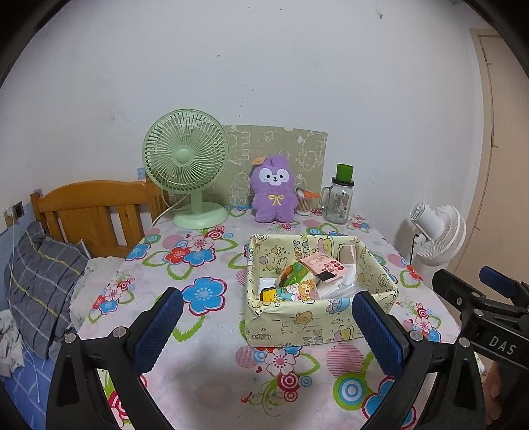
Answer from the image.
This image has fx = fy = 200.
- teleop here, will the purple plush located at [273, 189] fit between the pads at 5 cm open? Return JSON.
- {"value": false}
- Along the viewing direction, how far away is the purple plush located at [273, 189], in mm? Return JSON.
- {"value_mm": 581}
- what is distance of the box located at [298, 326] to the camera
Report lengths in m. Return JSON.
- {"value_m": 0.213}
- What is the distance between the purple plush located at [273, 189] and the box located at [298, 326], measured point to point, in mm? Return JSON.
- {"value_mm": 433}
